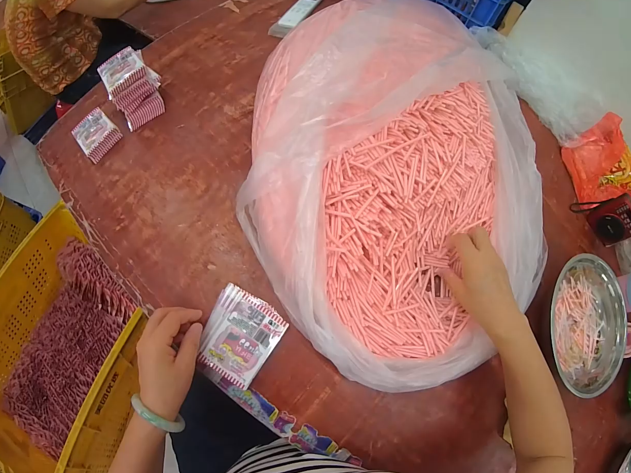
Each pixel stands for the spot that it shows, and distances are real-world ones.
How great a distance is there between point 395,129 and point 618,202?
0.50m

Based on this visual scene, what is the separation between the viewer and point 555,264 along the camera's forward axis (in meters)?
0.46

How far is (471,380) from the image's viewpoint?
1.245 ft

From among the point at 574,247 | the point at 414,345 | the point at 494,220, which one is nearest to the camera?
the point at 414,345

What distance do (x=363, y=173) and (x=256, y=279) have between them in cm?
19.3

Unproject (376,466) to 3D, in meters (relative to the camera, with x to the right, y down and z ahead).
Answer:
(0.076, 0.310, 0.336)

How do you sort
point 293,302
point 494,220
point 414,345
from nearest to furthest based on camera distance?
1. point 293,302
2. point 414,345
3. point 494,220

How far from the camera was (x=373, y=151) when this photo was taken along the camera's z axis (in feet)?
1.26

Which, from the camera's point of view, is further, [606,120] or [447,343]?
[606,120]

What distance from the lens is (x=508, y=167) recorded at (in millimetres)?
425

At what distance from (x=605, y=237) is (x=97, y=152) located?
101.3 cm

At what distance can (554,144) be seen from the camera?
54.8 cm

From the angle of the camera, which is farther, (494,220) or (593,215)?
(593,215)

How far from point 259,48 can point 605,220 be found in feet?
2.63

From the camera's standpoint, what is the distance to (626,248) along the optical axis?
0.45 meters

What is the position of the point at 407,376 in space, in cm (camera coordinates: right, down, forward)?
(10.5, 16.1, 32.6)

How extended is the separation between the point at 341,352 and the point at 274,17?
708 millimetres

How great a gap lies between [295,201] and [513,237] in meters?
0.30

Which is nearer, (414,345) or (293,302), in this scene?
(293,302)

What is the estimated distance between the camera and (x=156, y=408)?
0.27m

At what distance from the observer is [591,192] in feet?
1.60

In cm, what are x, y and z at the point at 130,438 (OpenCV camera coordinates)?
(-21.5, 21.5, 25.2)

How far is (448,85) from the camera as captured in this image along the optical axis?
40.2 centimetres
